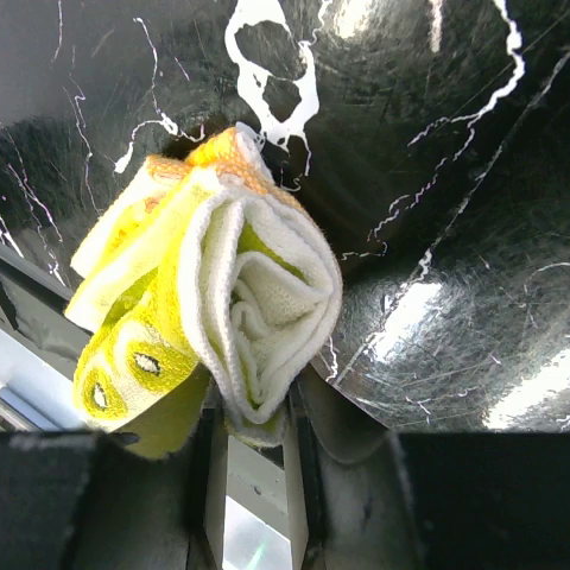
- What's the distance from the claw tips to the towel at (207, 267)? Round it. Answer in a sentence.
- Distance is 5 cm.
